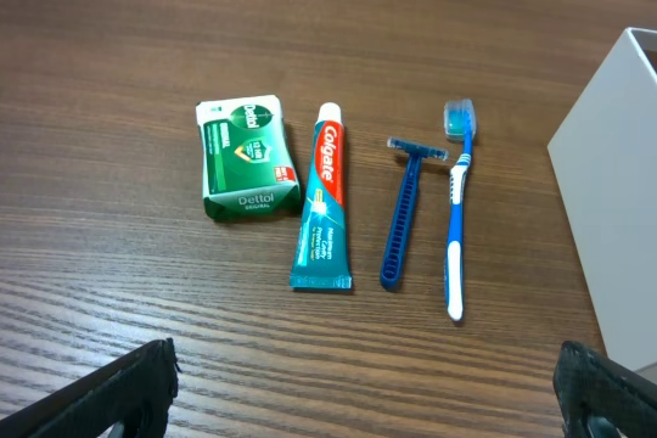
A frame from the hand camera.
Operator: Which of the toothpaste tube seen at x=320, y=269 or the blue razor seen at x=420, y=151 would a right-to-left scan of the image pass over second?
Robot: the toothpaste tube
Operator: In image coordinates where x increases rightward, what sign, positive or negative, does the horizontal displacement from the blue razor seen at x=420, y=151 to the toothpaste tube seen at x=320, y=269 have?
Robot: negative
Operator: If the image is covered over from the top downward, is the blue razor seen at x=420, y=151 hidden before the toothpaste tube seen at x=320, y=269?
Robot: yes
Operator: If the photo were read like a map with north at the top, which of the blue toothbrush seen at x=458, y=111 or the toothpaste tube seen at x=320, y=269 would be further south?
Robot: the toothpaste tube
